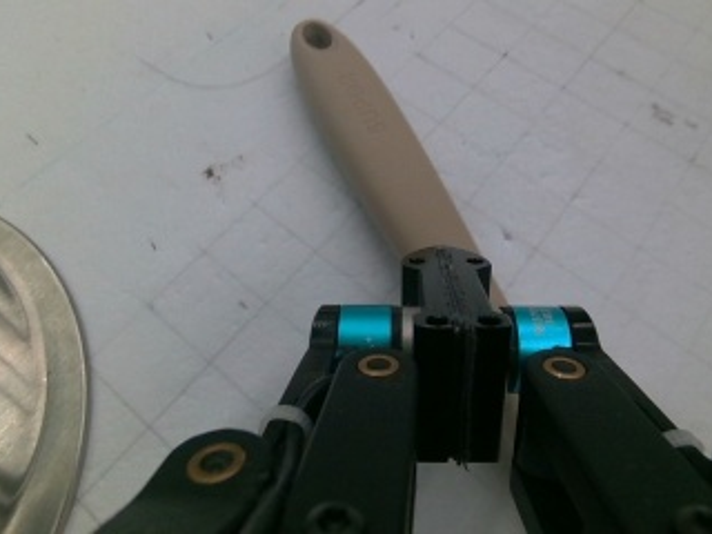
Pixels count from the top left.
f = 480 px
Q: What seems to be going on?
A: A gripper seems to be grasping or reaching for a utensil lying on a table.
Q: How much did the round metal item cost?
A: Can't tell from the photo.
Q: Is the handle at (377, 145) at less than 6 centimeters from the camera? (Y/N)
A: N
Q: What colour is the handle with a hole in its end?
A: Beige or tan.
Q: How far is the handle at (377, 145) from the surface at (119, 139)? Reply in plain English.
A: Close to 8.2 centimeters.
